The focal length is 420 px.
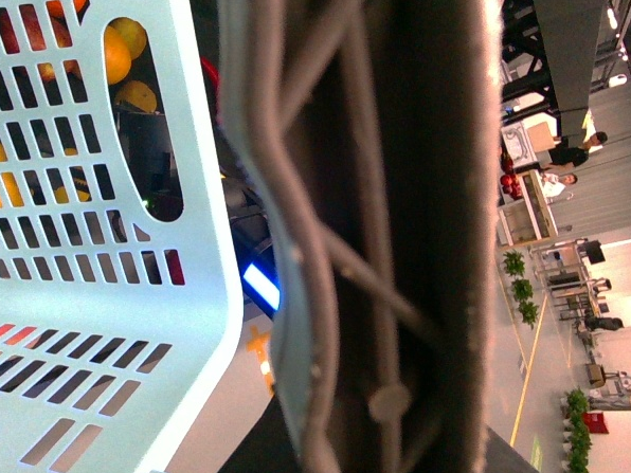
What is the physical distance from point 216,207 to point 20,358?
142mm

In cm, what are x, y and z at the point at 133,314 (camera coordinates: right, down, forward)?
(-11.0, 4.8, 25.5)

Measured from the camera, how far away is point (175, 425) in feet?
0.61

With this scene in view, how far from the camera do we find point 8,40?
0.714 ft

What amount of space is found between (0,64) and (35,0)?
0.131ft

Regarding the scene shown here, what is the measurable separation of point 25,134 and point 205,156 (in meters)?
0.11

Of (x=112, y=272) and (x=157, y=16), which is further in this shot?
(x=112, y=272)

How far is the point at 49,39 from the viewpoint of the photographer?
207mm

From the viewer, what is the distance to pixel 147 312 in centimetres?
25.3

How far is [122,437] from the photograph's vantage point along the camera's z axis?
0.18 metres

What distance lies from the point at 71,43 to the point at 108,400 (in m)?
0.18

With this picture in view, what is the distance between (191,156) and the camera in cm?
21.2

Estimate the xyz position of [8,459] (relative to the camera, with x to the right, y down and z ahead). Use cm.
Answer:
(-13.5, 9.9, 18.4)

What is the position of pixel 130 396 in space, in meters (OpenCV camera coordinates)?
(-0.089, 0.077, 0.200)

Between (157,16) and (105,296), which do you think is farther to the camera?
(105,296)

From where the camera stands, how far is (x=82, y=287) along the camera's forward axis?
268 millimetres

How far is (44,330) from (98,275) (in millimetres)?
45

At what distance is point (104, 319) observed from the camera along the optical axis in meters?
0.26

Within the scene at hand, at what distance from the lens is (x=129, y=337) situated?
0.797 feet

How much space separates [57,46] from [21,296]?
15.7cm
